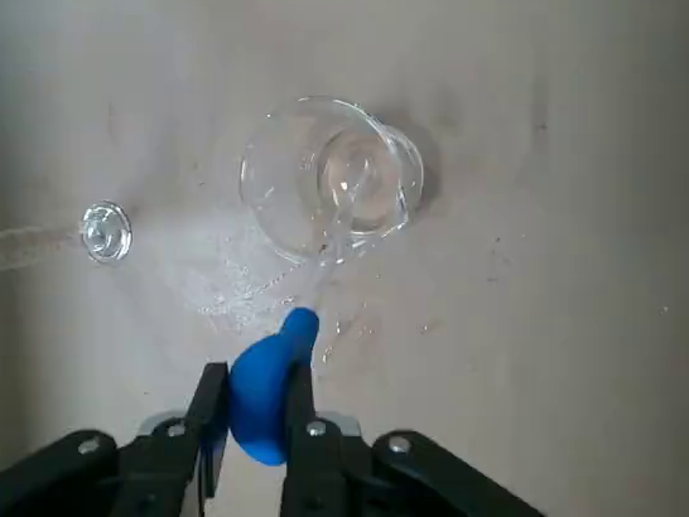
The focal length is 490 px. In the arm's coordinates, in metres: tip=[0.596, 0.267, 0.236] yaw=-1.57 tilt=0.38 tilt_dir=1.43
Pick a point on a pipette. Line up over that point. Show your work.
Pipette: pixel (263, 396)
Spot straight below the gripper: (260, 387)
Gap right in the image ≈ 0.007 m
Gap up in the image ≈ 0.004 m
Image right, in the arm's axes = (cos(yaw), sin(yaw)) = (cos(-1.57), sin(-1.57)) = (0.001, -1.000)
Image up, in the arm's axes = (-sin(yaw), cos(yaw)) = (1.000, 0.001)
Move = gap right × image right + gap up × image up = 0.007 × (0.001, -1.000) + 0.004 × (1.000, 0.001) = (0.004, -0.007) m
Target = tip + move = (0.596, 0.267) + (0.004, -0.007) = (0.600, 0.260) m
Length of the move = √(0.004² + (-0.007)²) = 0.008 m
Lined up before moving (within 0.02 m)? 0.008 < 0.02, so yes
